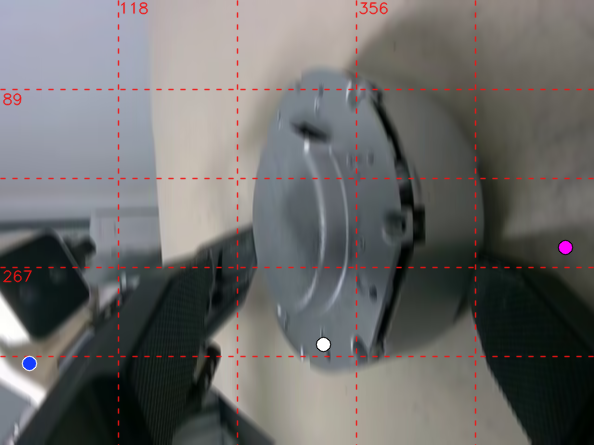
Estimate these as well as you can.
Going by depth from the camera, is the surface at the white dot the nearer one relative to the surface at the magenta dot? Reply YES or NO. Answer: NO
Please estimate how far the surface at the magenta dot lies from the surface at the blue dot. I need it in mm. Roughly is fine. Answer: 196
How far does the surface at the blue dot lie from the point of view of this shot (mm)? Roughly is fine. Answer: 153
